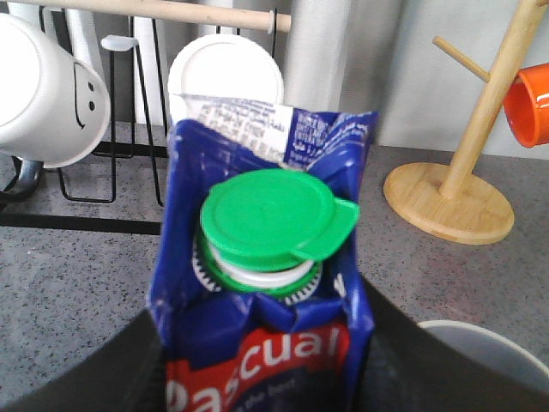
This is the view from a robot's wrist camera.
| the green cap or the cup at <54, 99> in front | the green cap |
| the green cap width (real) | 3.2 cm |
